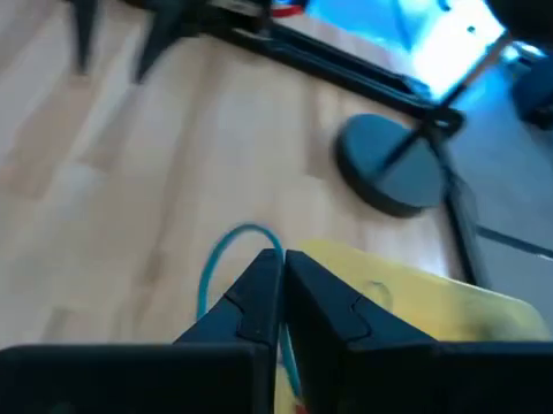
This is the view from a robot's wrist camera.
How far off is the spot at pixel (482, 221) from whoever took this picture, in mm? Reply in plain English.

The spot at pixel (482, 221) is at a depth of 2060 mm.

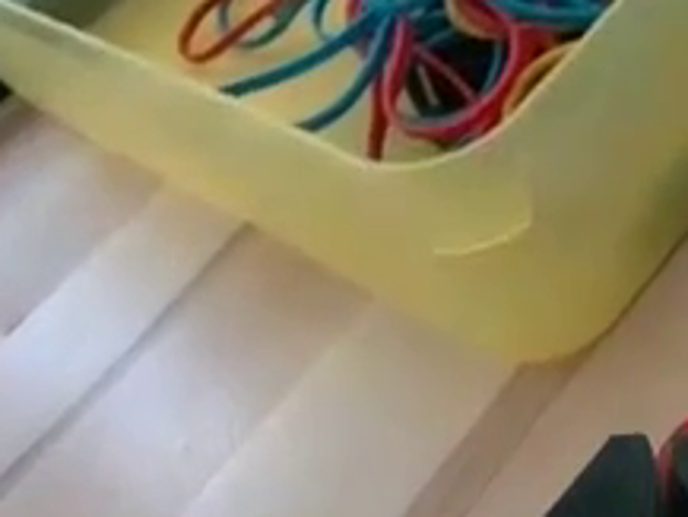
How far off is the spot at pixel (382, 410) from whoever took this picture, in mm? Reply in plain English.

The spot at pixel (382, 410) is at a depth of 211 mm.

